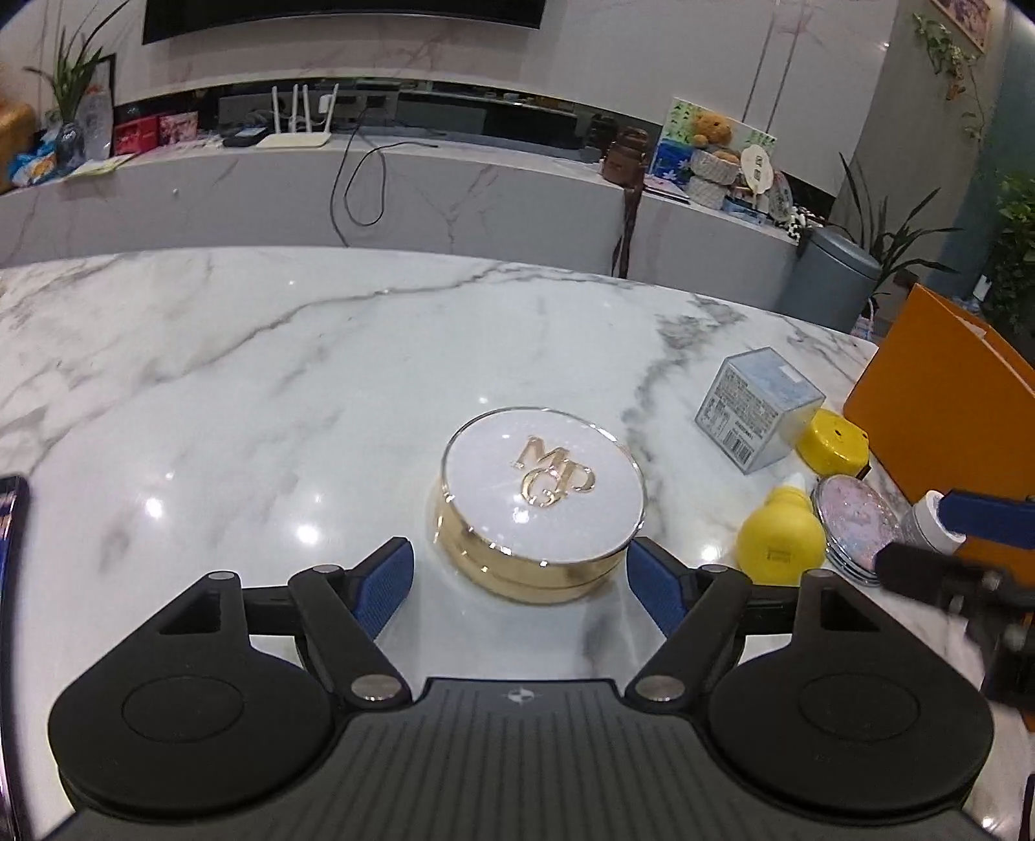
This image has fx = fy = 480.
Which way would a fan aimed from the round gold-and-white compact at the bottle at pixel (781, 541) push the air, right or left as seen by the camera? right
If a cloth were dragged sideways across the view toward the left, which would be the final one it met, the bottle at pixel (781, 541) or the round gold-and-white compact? the round gold-and-white compact
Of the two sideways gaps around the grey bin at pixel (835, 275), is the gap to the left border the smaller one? no
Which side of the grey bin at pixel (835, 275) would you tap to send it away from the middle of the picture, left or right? left
